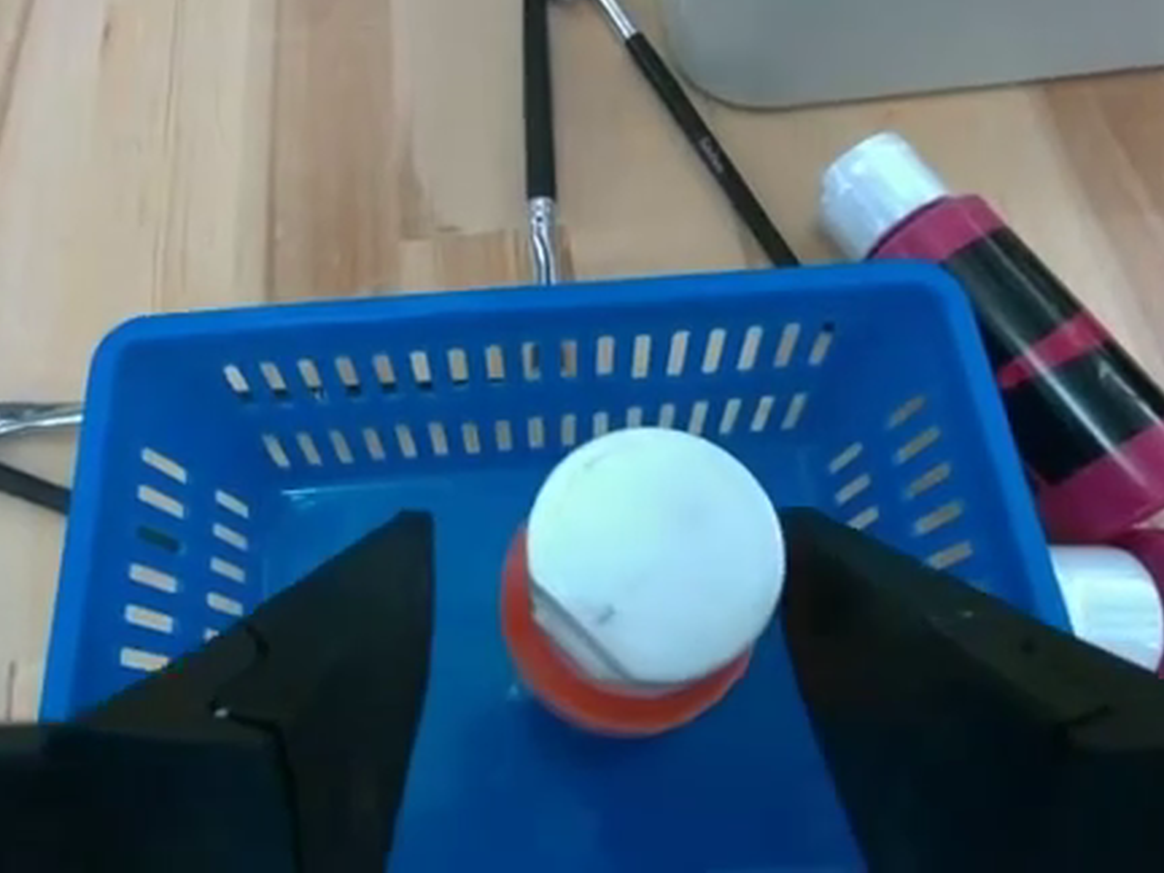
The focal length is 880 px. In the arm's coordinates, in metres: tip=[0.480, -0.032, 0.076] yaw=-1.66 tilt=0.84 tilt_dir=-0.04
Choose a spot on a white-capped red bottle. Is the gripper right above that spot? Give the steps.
White-capped red bottle: at (634, 572)
Going straight down, the gripper lands at: (619, 548)
Gap right in the picture ≈ 0.001 m
Gap up in the picture ≈ -0.009 m
Picture right, in the arm's axes = (cos(yaw), sin(yaw)) = (cos(-1.66), sin(-1.66)) = (-0.089, -0.996)
Picture up, in the arm's axes = (-sin(yaw), cos(yaw)) = (0.996, -0.089)
Move = gap right * picture right + gap up * picture up = 0.001 * (-0.089, -0.996) + (-0.009) * (0.996, -0.089) = (-0.009, 0.000) m
Goal = tip + move = (0.480, -0.032) + (-0.009, 0.000) = (0.471, -0.032) m
Length of the move = sqrt((-0.009)^2 + 0.000^2) = 0.009 m
Lined up (within 0.02 m)? 0.009 < 0.02, so yes
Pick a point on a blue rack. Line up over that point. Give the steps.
Blue rack: at (478, 402)
Going straight down, the gripper lands at: (619, 548)
Gap right in the picture ≈ -0.025 m
Gap up in the picture ≈ 0.047 m
Picture right, in the arm's axes = (cos(yaw), sin(yaw)) = (cos(-1.66), sin(-1.66)) = (-0.089, -0.996)
Picture up, in the arm's axes = (-sin(yaw), cos(yaw)) = (0.996, -0.089)
Move = gap right * picture right + gap up * picture up = -0.025 * (-0.089, -0.996) + 0.047 * (0.996, -0.089) = (0.049, 0.021) m
Goal = tip + move = (0.480, -0.032) + (0.049, 0.021) = (0.529, -0.011) m
Length of the move = sqrt(0.049^2 + 0.021^2) = 0.053 m
Already lined up (within 0.02 m)? 0.053 >= 0.02, so no
